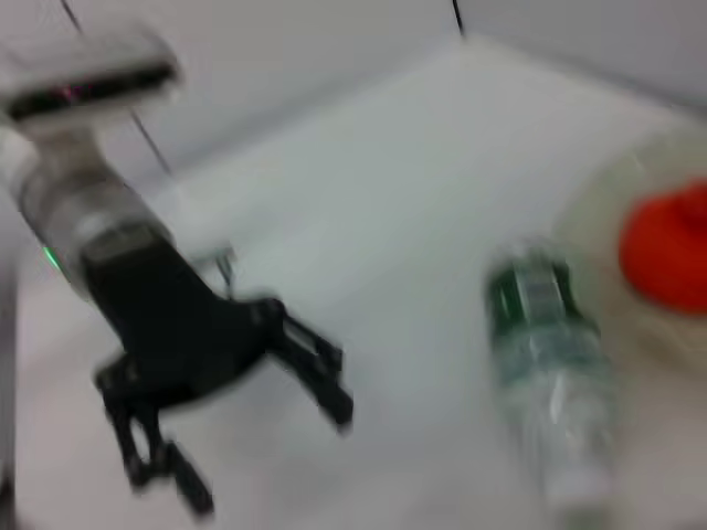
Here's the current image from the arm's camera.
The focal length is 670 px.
Depth to the spot at x=587, y=366, please. Measure in mm.

336 mm, roughly.

which of the spot at x=556, y=192 and the spot at x=639, y=315 does the camera see from farther away

It's the spot at x=556, y=192.

I'd like to know how much farther the spot at x=420, y=120 is than the spot at x=362, y=436 from where the camera is. Measure in mm.

Looks like 297 mm.

In three-dimensional space, how far apart are the spot at x=587, y=366 and the spot at x=35, y=305 (mm)?

Roughly 555 mm.

Which is closer to where the photo was taken from, the spot at x=683, y=285 or the spot at x=35, y=305?

the spot at x=683, y=285

For the log: distance between the spot at x=362, y=436 and the spot at x=683, y=285 (mm)?

About 204 mm, straight-line.

